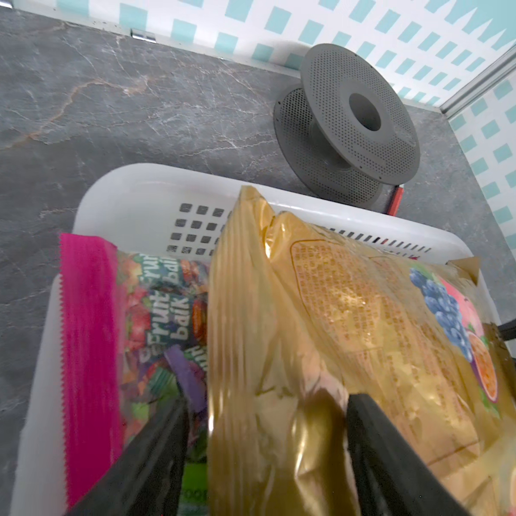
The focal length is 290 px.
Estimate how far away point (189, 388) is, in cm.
11.8
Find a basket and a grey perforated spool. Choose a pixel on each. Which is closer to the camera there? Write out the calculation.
Basket: at (154, 208), depth ≈ 17.0 cm
Grey perforated spool: at (369, 131), depth ≈ 36.0 cm
Compare the depths: 17.0 < 36.0
Answer: basket
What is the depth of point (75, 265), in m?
0.121
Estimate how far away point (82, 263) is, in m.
0.123
